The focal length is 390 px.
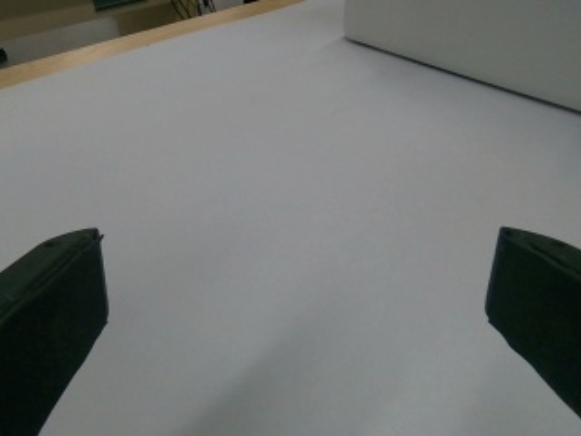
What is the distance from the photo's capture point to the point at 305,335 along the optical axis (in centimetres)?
16.8

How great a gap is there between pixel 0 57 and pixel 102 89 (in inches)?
71.43

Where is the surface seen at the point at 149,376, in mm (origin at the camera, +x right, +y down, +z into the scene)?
(-55, 62, 148)

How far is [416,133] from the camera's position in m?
0.299

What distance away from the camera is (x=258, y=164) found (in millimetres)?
255

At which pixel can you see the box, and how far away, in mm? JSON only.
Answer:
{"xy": [496, 44], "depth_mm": 342}

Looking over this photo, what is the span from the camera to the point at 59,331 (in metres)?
0.068

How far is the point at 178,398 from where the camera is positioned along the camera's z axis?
0.143 metres

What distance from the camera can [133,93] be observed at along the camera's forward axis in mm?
314

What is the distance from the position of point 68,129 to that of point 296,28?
0.294m

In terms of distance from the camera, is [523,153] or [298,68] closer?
[523,153]

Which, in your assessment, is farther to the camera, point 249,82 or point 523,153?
point 249,82

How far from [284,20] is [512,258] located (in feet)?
1.500

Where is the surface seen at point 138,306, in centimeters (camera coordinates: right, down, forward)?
(-6.8, 3.9, 17.0)

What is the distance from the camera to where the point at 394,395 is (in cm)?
15.3

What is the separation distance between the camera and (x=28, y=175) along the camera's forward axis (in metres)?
0.228

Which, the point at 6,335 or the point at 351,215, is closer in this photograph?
the point at 6,335

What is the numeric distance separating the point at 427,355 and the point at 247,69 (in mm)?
291
